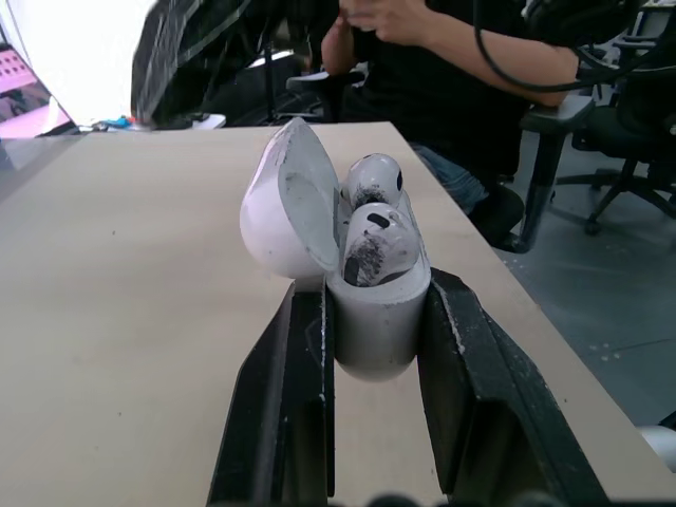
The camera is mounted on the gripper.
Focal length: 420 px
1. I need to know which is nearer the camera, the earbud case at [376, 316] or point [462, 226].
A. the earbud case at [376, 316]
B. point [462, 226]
A. the earbud case at [376, 316]
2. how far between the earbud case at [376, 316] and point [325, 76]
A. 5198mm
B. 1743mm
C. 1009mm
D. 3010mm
C. 1009mm
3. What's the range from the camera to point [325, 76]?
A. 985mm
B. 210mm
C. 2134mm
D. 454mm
A. 985mm
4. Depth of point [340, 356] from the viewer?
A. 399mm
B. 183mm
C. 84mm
C. 84mm
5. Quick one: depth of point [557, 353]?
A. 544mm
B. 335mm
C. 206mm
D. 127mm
C. 206mm
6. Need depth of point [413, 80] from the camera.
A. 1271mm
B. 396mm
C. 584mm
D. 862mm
D. 862mm
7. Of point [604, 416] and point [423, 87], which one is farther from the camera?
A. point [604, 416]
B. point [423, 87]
B. point [423, 87]
